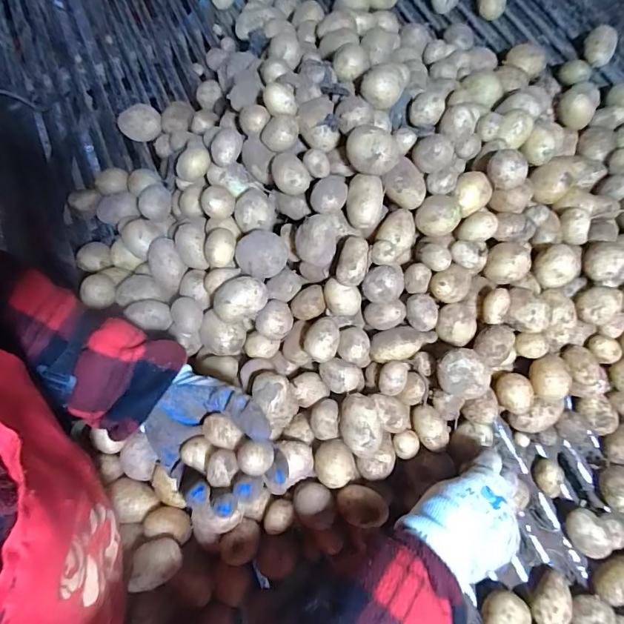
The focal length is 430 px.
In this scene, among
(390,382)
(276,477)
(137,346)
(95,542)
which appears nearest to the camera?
(95,542)

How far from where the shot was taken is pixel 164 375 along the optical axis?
0.41 metres

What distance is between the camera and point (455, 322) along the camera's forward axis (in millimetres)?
474

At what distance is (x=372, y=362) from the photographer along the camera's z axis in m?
0.49

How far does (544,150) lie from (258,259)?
36.9 centimetres

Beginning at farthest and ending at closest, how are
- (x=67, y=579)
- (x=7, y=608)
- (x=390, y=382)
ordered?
(x=390, y=382) > (x=67, y=579) > (x=7, y=608)

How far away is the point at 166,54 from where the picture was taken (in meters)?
0.76

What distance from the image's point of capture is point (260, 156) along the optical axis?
1.610 feet

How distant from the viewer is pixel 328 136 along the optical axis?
1.566 ft

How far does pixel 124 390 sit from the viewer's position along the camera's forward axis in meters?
0.40

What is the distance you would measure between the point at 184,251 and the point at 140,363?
15.9 centimetres

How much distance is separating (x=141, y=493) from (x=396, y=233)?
1.332 ft

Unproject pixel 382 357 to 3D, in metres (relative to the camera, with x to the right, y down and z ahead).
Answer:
(0.079, 0.051, 0.479)

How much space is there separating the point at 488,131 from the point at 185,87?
514mm

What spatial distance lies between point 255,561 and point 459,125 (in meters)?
0.51

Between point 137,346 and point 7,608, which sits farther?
point 137,346

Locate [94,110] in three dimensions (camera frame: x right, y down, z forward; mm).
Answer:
(-366, -340, 718)

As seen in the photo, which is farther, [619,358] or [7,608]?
[619,358]

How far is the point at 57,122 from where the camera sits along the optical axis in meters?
0.71

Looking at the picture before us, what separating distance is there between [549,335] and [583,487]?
18.0cm

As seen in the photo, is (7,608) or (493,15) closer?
(7,608)

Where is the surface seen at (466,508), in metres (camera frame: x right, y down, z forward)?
(0.137, 0.174, 0.378)

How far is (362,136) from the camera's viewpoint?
436mm
